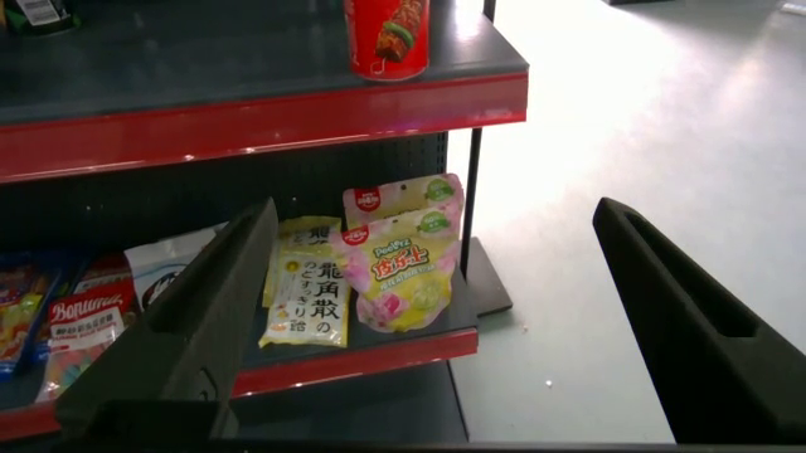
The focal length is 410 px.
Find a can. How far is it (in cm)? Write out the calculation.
Pixel: (387, 23)
Edge pixels: (349, 40), (428, 40)
Size in the image = 428 - 349 = 79 px
Actual size ≈ 6.1 cm
Distance from the camera = focal length · actual size / size in the image = 410 · 6.1 / 79 = 31.7 cm
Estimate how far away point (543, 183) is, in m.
1.795
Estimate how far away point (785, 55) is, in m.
2.583
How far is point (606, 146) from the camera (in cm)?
196.7
